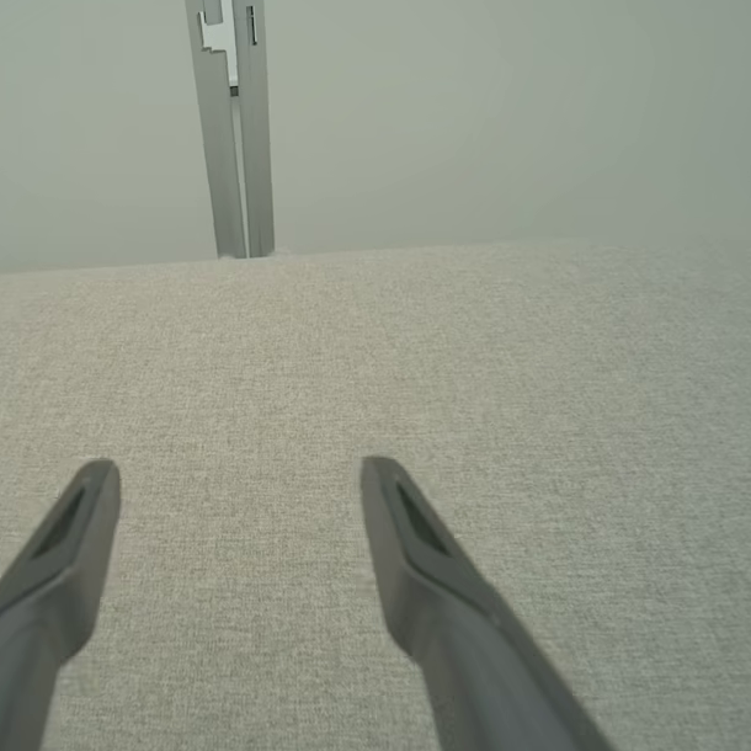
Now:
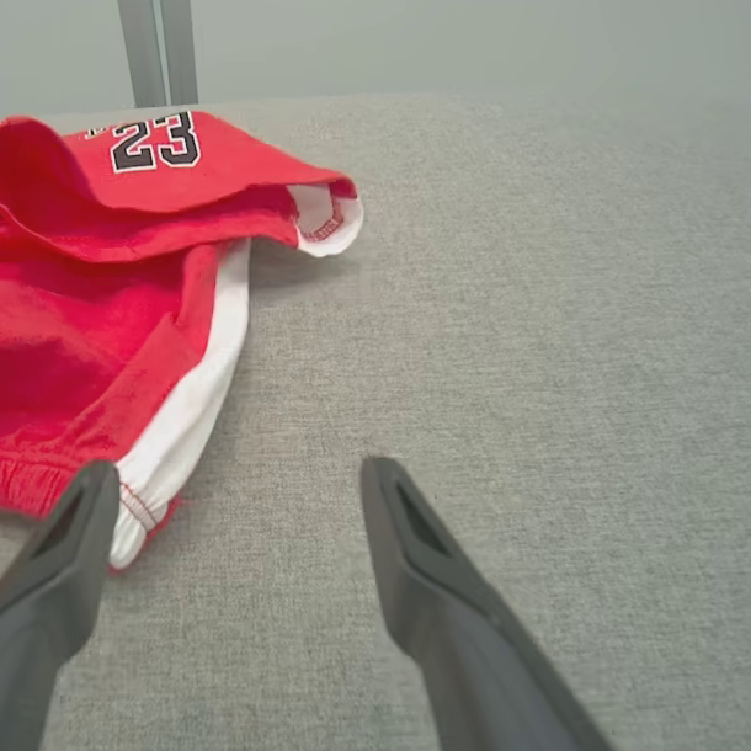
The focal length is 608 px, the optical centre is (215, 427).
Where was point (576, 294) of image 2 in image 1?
[673, 488]
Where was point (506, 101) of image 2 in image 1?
[583, 261]
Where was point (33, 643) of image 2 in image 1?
on the gripper
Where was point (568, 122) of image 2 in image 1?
[647, 286]
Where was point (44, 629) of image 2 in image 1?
on the gripper
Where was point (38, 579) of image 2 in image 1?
on the gripper
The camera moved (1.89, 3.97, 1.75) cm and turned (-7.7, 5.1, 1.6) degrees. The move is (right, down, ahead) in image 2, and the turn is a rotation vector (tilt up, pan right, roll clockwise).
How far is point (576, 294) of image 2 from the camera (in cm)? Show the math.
In image 1: (673, 488)
Lens distortion: too large to triangulate
Depth ~ 24.2 cm
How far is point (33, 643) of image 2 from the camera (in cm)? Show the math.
In image 1: it moves with the camera, so can't triangulate
Depth ~ 7.5 cm
